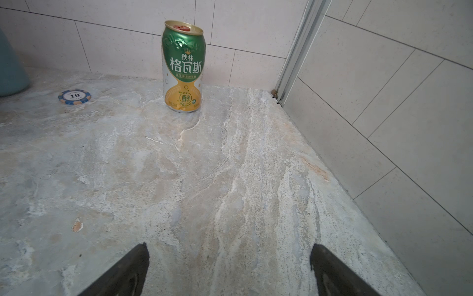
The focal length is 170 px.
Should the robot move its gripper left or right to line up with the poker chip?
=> left
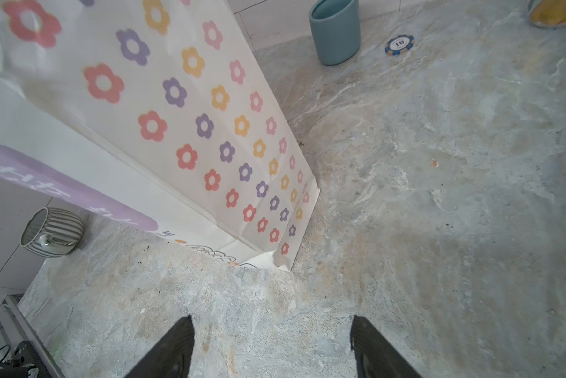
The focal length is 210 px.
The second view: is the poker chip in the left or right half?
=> right
